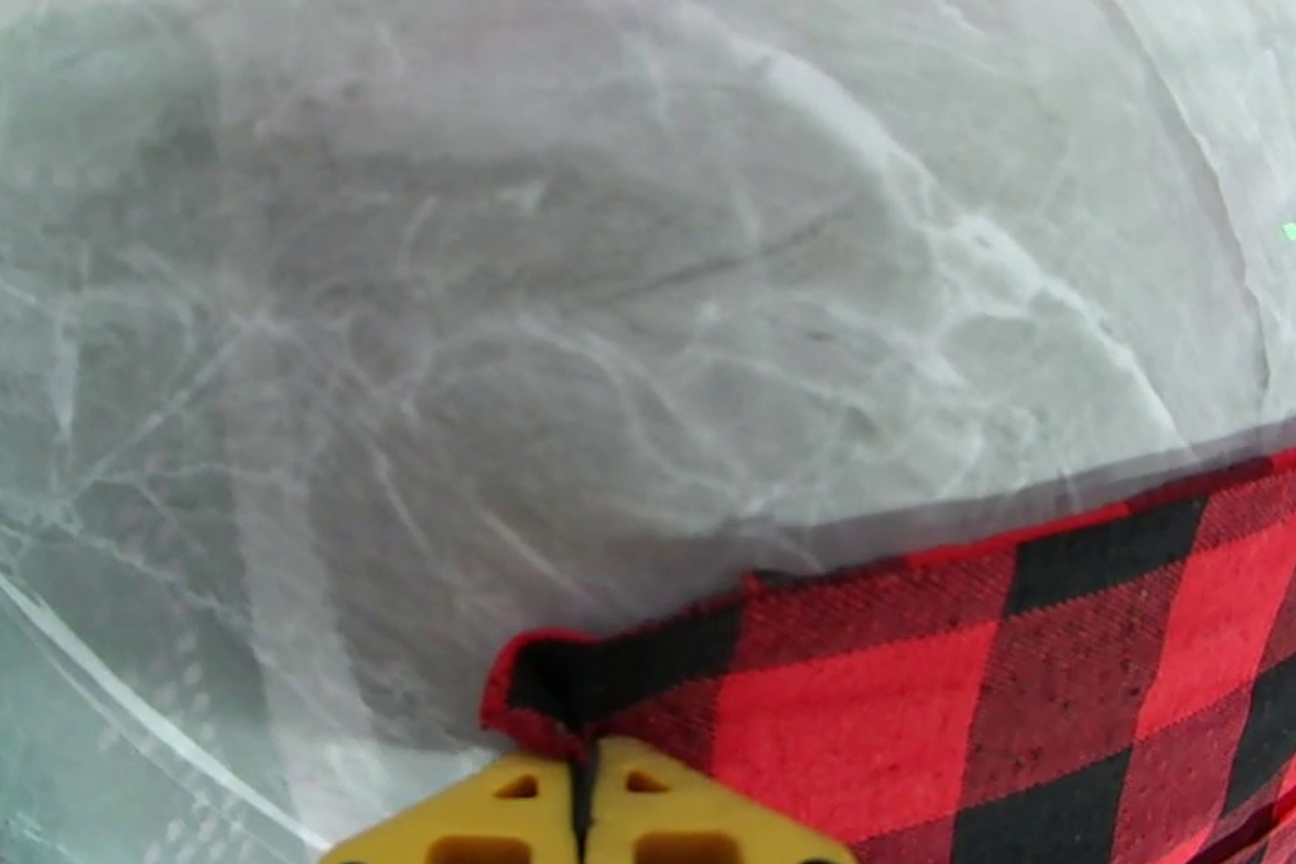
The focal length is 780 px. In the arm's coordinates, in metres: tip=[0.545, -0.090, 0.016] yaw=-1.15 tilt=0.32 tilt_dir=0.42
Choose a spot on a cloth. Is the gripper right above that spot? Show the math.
Cloth: pixel (1071, 722)
Where the gripper would land: (605, 739)
Error right in the image ~ 0.074 m
Error up in the image ~ -0.004 m
Image right, in the arm's axes = (cos(yaw), sin(yaw)) = (cos(-1.15), sin(-1.15)) = (0.408, -0.913)
Image up, in the arm's axes = (-sin(yaw), cos(yaw)) = (0.913, 0.408)
Move = error right * image right + error up * image up = 0.074 * (0.408, -0.913) + (-0.004) * (0.913, 0.408) = (0.027, -0.069) m
Target = tip + move = (0.545, -0.090) + (0.027, -0.069) = (0.572, -0.159) m
Length of the move = sqrt(0.027**2 + (-0.069)**2) = 0.074 m
Lined up (within 0.02 m)? 0.074 >= 0.02, so no
